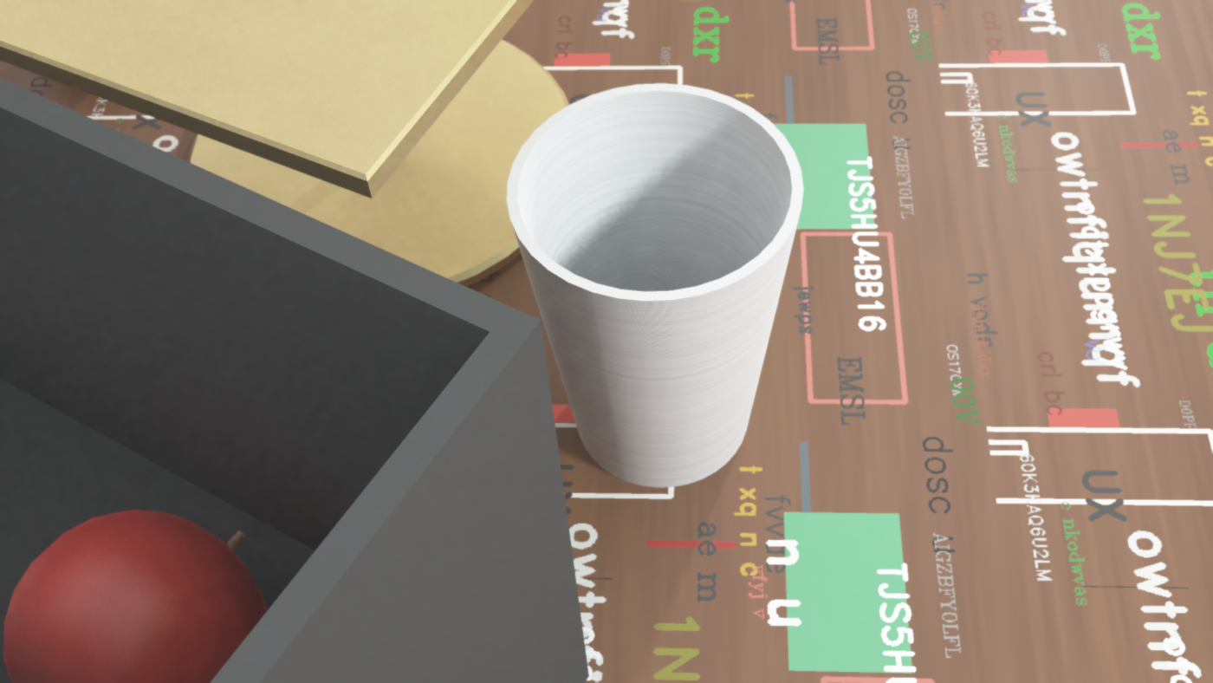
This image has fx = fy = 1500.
Operator: Camera distance of the cup at [650, 229]? Give it in metres.
Robot: 0.471 m
Operator: which one closer to camera, pixel [193, 625] or pixel [587, 444]?
Robot: pixel [193, 625]
Operator: What distance is pixel [339, 5] from the camera at? Give it in metres.
Robot: 0.391 m
Operator: What's the depth of pixel [774, 290] in this frame? Give it in metres.
Robot: 0.415 m
Operator: Can you tell how far pixel [806, 209] is from the camera? Give it in metres.
Robot: 0.550 m
Operator: Hey, which is nearer the camera, pixel [1182, 151] or pixel [574, 488]?
Robot: pixel [574, 488]
Operator: Now find how far the cup at [650, 229] is from pixel [774, 290]. Give it in metres.
Robot: 0.069 m
